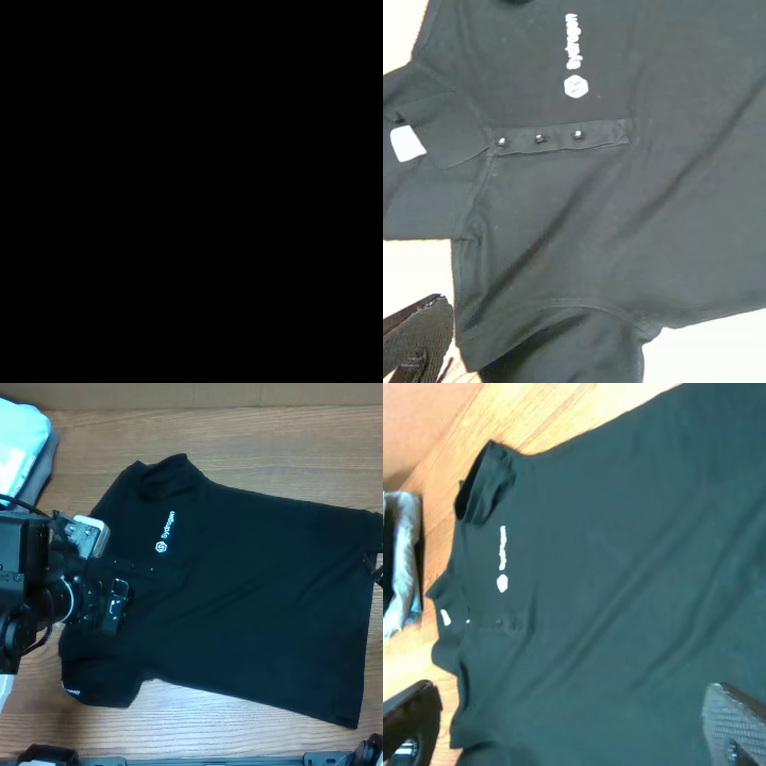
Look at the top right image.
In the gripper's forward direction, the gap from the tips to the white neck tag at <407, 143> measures 25 cm.
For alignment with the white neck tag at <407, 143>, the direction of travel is left.
